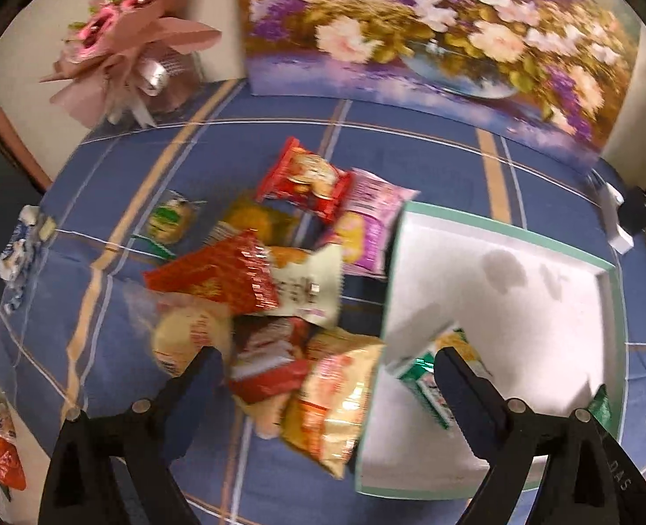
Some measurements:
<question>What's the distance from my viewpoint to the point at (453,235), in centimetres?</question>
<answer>23.2</answer>
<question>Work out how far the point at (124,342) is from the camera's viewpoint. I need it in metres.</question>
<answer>0.207</answer>
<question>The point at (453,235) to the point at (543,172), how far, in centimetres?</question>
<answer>22.1</answer>
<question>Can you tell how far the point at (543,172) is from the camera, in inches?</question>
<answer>10.8</answer>
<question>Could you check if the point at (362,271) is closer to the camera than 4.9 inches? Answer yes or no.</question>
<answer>no</answer>
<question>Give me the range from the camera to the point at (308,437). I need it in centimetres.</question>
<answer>13.9</answer>
